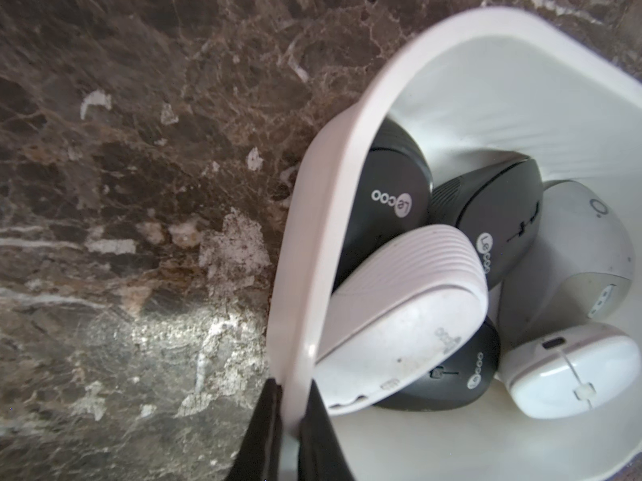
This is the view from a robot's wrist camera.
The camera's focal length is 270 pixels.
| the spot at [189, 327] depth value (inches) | 4.7 |
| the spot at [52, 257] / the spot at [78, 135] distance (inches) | 1.8 |
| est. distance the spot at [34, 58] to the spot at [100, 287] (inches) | 3.1 |
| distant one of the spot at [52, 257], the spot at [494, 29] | spot at [52, 257] |
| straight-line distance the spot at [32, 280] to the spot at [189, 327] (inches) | 2.4 |
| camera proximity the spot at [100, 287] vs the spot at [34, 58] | spot at [34, 58] |
